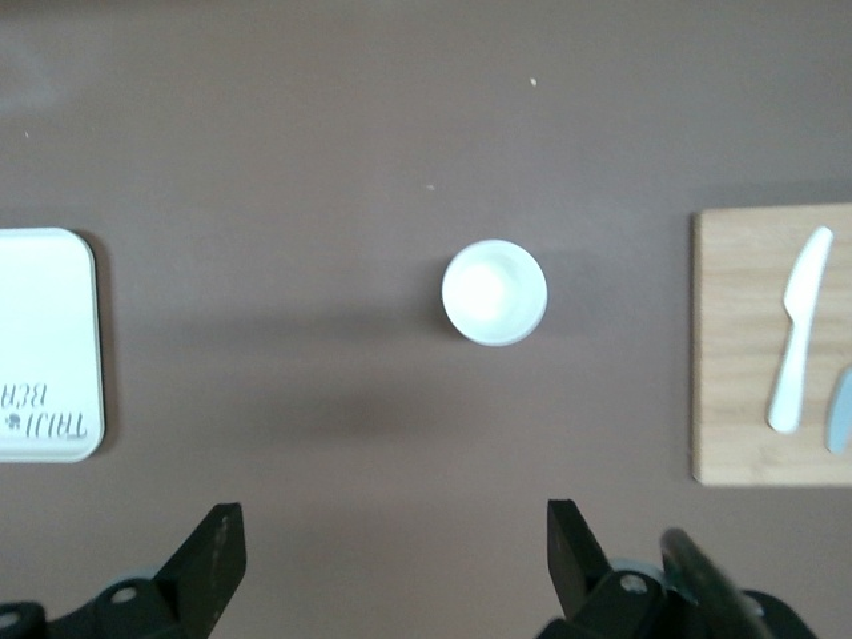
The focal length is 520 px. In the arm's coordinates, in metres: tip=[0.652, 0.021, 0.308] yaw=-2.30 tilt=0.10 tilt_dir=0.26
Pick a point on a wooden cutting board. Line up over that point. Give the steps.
Wooden cutting board: at (747, 249)
Where the gripper would land: (442, 366)
Gap right in the image ≈ 0.259 m
Gap up in the image ≈ 0.100 m
Image right, in the arm's axes = (cos(yaw), sin(yaw)) = (cos(-2.30), sin(-2.30)) = (-0.666, -0.746)
Image up, in the arm's axes = (-sin(yaw), cos(yaw)) = (0.746, -0.666)
Move = gap right × image right + gap up × image up = 0.259 × (-0.666, -0.746) + 0.100 × (0.746, -0.666) = (-0.098, -0.260) m
New position = tip + move = (0.652, 0.021) + (-0.098, -0.260) = (0.554, -0.239) m
Distance to move = √((-0.098)² + (-0.260)²) = 0.278 m
Already lined up (within 0.02 m)? 0.278 ≥ 0.02, so no
